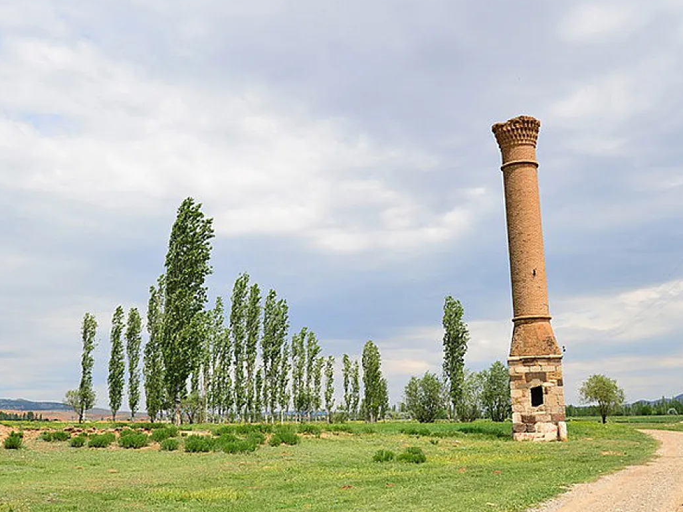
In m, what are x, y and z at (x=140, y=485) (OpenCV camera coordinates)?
(-5.82, 6.68, 18.46)

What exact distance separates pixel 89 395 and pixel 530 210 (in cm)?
5448

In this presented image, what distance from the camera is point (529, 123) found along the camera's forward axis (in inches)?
1624

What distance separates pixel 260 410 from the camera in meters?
77.1

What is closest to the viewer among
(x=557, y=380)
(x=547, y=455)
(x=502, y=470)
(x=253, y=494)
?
(x=253, y=494)

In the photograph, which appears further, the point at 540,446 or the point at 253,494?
the point at 540,446

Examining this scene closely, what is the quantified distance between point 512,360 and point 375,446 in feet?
35.4

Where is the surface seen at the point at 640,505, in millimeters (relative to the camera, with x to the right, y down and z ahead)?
(6574, 5568, 15478)

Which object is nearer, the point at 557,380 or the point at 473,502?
the point at 473,502

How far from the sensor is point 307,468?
23773 mm

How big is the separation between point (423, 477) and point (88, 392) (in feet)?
202

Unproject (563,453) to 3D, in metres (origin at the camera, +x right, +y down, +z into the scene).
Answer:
(9.99, 9.04, 31.44)

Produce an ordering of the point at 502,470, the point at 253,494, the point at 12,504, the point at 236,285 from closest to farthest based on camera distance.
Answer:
1. the point at 12,504
2. the point at 253,494
3. the point at 502,470
4. the point at 236,285

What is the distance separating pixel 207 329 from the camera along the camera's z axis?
237 ft

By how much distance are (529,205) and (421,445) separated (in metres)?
15.7

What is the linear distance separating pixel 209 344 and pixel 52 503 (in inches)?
2359

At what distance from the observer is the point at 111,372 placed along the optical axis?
7395cm

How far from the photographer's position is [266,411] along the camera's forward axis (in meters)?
78.1

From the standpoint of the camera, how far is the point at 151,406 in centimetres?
6223

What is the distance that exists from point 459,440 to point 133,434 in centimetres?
1897

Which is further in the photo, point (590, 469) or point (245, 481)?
point (590, 469)

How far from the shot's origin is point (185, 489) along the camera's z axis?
17.9 meters

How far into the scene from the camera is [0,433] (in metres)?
29.7
